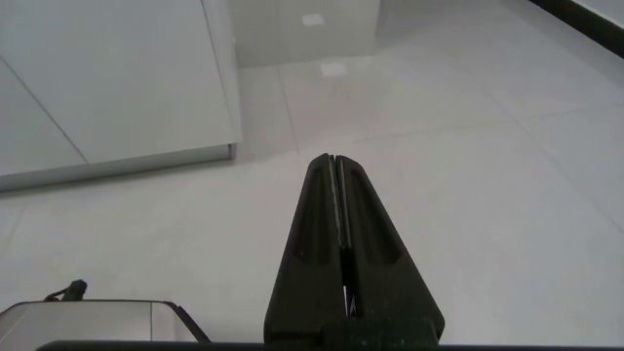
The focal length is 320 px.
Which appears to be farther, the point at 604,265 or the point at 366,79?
the point at 366,79

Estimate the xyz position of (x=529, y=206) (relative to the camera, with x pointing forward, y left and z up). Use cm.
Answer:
(85.8, -59.8, -8.2)

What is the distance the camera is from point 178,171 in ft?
3.094

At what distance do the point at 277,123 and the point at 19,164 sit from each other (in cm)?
69.8

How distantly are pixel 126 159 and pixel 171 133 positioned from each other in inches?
7.71

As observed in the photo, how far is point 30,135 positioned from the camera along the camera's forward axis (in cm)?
76.5

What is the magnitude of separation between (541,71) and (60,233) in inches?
65.90

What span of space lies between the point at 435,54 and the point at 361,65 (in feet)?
1.052

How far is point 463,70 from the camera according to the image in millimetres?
1229

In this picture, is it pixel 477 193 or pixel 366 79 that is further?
pixel 366 79

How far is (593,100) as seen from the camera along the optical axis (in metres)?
1.095

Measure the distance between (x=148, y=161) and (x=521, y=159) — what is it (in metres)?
1.112

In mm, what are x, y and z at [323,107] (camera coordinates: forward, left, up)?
(1110, -48, 237)

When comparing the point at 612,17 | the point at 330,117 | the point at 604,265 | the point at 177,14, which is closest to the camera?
the point at 177,14

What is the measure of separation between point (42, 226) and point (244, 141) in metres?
0.578

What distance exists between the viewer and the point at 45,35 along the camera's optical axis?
613mm

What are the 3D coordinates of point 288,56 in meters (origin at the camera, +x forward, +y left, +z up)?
(1.315, 0.088, 0.495)

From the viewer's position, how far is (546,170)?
93.1cm

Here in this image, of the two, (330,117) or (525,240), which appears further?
(330,117)

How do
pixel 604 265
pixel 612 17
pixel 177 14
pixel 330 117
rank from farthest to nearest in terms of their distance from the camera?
pixel 612 17
pixel 330 117
pixel 604 265
pixel 177 14

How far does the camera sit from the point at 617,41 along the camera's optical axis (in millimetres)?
1308

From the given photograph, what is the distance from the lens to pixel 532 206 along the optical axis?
33.78 inches

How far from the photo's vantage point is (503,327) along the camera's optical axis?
2.185 feet
